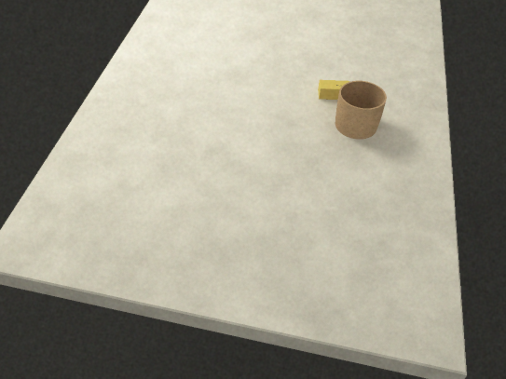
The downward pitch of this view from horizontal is 47°.
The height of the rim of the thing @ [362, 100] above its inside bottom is 5.7 cm.
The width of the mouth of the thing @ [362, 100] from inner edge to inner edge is 6.7 cm.
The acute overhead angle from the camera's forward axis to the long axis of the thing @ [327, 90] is 88°.
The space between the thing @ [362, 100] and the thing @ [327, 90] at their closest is 2.9 cm.
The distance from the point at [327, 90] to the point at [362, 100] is 6.3 cm.
